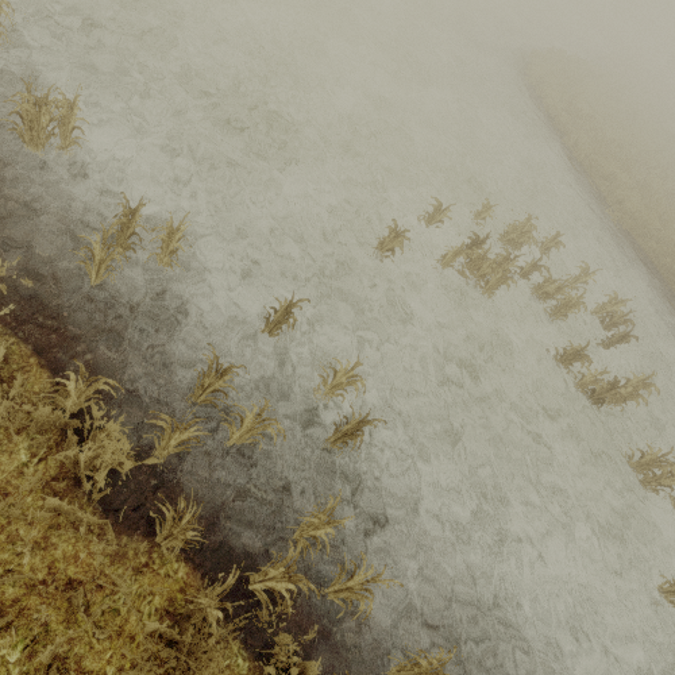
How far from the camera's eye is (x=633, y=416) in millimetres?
8247

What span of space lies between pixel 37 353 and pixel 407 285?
5022 millimetres

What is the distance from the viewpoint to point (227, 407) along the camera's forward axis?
4071mm

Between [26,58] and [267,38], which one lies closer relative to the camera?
[26,58]

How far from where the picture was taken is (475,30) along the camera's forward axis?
58.6 ft

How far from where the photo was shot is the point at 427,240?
783 centimetres

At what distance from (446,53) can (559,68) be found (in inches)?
326

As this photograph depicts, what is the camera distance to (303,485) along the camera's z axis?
13.6 ft

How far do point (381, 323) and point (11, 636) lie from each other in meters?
4.71

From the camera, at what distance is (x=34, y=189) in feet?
13.1

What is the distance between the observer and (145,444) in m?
3.48

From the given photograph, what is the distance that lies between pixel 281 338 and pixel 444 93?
10786mm

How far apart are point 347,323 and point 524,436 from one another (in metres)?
3.03

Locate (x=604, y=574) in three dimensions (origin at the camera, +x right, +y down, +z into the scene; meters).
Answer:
(3.23, 2.87, 5.87)

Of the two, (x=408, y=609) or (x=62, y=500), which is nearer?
(x=62, y=500)

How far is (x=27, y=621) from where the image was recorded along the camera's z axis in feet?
8.62

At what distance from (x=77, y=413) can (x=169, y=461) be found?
811 mm

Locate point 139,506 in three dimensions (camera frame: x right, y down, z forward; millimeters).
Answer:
(-1496, 1262, 3244)

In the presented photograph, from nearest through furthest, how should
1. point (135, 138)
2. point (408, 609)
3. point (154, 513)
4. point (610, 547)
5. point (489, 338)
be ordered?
point (154, 513), point (408, 609), point (135, 138), point (610, 547), point (489, 338)

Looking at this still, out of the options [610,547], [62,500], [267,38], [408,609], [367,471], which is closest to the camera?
[62,500]

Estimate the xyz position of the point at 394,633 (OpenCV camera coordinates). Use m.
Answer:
(0.46, 2.49, 3.95)

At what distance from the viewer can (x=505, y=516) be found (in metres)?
5.45

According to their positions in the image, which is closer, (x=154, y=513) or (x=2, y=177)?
(x=154, y=513)
